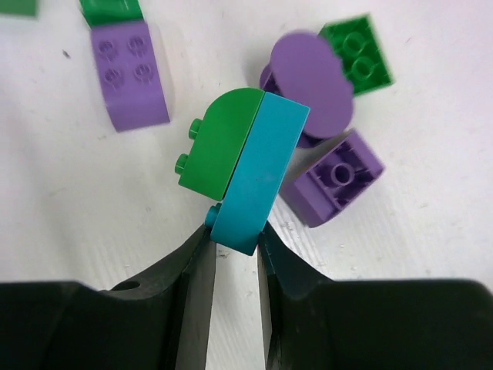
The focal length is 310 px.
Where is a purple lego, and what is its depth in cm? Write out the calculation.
Location: (122, 45)
Edge pixels: (116, 24), (140, 127)
Span in the image = sqrt((140 - 116)^2 + (127 - 24)^2) = 106 px
Physical span: about 5.8 cm
Distance from the camera = focal length * physical span / span in the image = 310 * 5.8 / 106 = 17.0 cm
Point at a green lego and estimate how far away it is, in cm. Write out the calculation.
Location: (206, 171)
Edge pixels: (195, 190), (236, 89)
Span in the image = sqrt((236 - 195)^2 + (190 - 89)^2) = 109 px
Physical span: about 4.3 cm
Distance from the camera = focal length * physical span / span in the image = 310 * 4.3 / 109 = 12.2 cm
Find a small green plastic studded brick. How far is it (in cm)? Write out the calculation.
Location: (351, 38)
Edge pixels: (342, 21), (368, 91)
Span in the image = sqrt((368 - 342)^2 + (91 - 21)^2) = 75 px
Physical span: about 4.6 cm
Distance from the camera = focal length * physical span / span in the image = 310 * 4.6 / 75 = 19.0 cm
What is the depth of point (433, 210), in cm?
20.7
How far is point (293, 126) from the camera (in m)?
0.120
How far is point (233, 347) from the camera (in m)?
0.179
